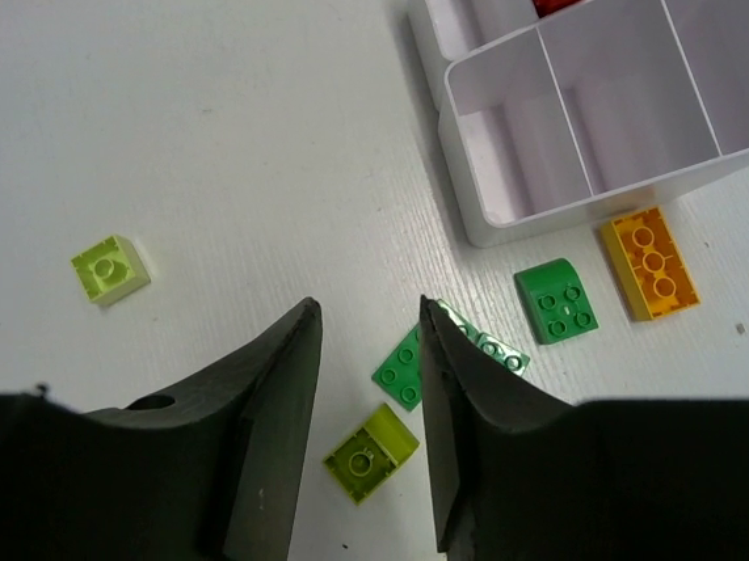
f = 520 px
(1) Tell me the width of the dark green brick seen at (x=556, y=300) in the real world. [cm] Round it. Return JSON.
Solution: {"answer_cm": 4}
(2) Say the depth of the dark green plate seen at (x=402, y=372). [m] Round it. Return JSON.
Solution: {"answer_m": 0.31}
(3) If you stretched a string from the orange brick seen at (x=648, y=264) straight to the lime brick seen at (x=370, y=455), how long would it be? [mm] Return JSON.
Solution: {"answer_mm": 204}
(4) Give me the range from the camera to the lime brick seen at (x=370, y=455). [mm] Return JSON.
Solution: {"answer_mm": 288}
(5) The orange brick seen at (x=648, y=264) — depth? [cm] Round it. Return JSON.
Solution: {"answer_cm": 32}
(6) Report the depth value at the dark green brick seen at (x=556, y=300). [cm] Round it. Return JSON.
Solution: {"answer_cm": 31}
